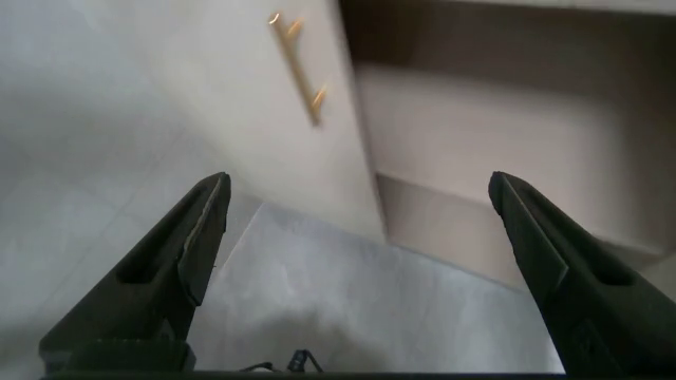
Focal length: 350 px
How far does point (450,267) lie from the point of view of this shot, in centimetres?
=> 85.4cm.
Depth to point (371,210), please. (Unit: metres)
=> 0.669m.
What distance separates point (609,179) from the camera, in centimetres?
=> 46.7cm.
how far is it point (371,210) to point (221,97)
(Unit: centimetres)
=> 33.6cm.
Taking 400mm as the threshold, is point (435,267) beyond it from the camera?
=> Yep.
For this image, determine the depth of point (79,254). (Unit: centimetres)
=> 62.1cm.
